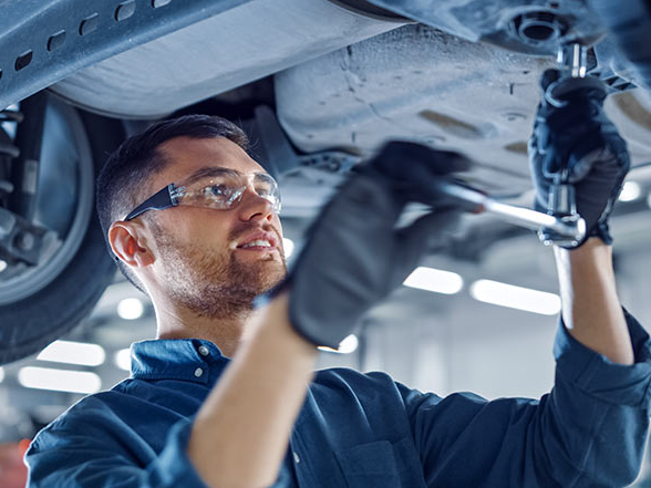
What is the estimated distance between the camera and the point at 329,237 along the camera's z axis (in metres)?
1.05

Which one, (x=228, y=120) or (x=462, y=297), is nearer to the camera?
(x=228, y=120)

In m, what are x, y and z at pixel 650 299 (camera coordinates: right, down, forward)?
(3.47, 0.59, 11.04)

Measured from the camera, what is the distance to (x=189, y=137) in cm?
189

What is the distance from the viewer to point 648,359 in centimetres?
148

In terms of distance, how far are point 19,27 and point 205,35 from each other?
295 mm

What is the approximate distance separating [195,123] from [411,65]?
16.1 inches

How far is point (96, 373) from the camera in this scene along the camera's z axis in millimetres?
14656

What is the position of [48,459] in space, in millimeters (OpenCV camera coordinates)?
(-372, 290, 1404)

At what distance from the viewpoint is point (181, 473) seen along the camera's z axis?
104cm

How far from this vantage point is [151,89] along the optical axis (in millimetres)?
1952

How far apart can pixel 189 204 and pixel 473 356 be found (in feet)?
36.3

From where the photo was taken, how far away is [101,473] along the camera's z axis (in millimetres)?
1312

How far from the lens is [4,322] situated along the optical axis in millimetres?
2186

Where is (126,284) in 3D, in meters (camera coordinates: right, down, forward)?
(-1.84, 0.38, 9.71)

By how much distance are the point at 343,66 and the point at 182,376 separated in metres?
0.63

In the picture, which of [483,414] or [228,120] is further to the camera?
[228,120]

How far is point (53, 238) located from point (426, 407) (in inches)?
36.8

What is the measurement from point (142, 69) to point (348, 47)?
1.21 feet

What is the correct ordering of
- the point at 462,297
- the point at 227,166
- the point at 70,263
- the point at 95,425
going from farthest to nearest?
the point at 462,297 → the point at 70,263 → the point at 227,166 → the point at 95,425

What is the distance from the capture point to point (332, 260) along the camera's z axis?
1.05 m

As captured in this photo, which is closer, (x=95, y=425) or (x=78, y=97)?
(x=95, y=425)

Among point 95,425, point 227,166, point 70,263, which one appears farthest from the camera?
point 70,263
